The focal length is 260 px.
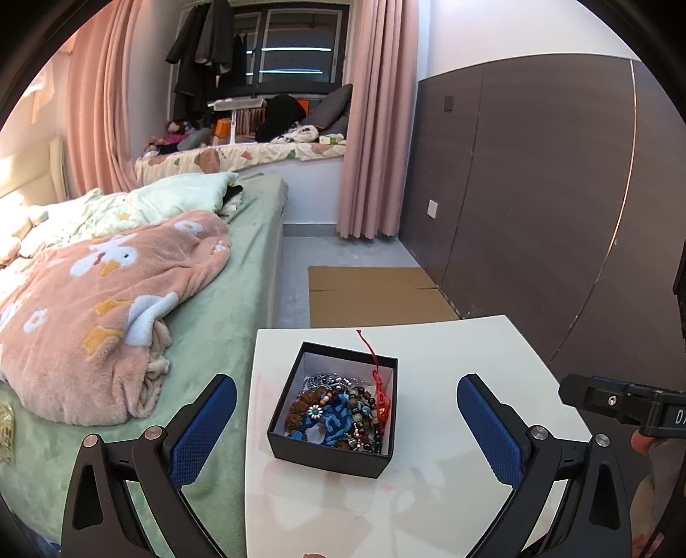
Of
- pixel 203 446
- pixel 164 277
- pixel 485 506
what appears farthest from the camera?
pixel 164 277

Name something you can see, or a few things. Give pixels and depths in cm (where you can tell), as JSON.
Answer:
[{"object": "red cord", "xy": [377, 374]}, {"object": "black jewelry box", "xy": [325, 455], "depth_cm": 19.2}, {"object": "dark wall panel", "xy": [536, 194], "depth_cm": 64.1}, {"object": "white table", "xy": [449, 365], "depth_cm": 33.9}, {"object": "pink blanket", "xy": [99, 301]}, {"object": "green sheet", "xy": [223, 310], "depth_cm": 40.4}]

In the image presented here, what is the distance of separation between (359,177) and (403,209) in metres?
0.430

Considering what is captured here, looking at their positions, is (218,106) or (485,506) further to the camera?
(218,106)

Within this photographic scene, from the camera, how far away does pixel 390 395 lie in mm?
258

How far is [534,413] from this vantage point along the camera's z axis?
26.3cm

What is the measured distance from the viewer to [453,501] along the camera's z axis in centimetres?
18.4

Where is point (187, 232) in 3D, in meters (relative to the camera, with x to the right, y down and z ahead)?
(-0.359, -0.151, 0.512)

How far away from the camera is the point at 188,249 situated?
511 mm

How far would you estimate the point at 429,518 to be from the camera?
172 millimetres

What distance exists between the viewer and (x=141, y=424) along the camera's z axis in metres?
0.210

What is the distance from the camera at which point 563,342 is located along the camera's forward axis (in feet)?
1.884

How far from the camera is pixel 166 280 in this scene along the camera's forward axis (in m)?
0.381

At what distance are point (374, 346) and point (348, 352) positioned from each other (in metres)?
0.096

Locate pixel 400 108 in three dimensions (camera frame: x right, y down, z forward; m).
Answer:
(0.331, -1.139, 1.260)

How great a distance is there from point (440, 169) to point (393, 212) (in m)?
0.500

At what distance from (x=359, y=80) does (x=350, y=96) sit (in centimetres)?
42.4

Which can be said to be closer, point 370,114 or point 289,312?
point 289,312
